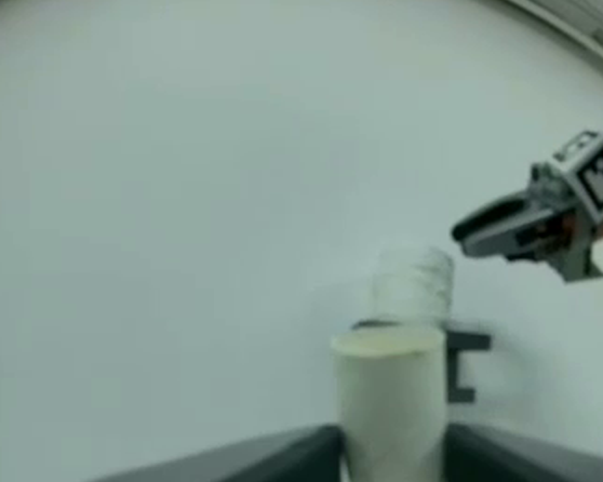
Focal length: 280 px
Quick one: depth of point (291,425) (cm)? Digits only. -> 31.7
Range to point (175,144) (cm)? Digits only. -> 48.3
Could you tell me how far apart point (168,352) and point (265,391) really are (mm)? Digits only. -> 138
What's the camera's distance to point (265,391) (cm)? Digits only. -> 33.5
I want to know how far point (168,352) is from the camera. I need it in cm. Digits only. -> 35.7
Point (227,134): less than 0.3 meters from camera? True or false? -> false
